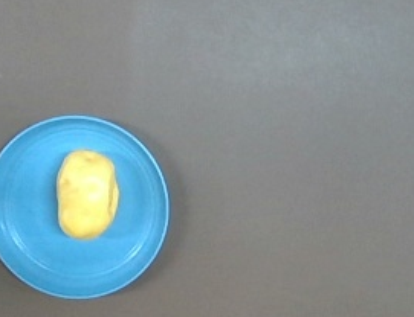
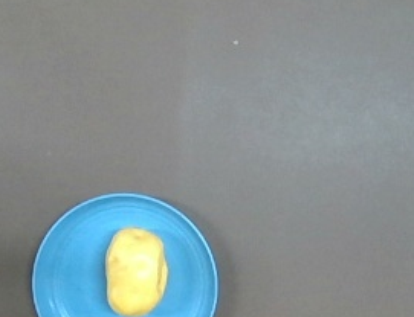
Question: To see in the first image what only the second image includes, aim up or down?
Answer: Up

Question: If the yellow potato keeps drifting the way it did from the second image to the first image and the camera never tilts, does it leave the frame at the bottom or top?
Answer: Top

